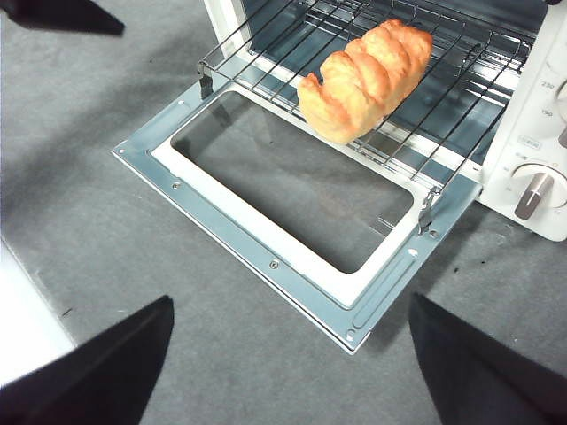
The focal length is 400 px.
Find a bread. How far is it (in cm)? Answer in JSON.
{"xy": [368, 77], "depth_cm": 27.0}
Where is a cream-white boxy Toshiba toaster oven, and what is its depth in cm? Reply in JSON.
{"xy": [335, 223], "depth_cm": 36.1}
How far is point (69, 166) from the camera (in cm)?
44.5
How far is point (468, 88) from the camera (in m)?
0.396
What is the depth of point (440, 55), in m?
0.404
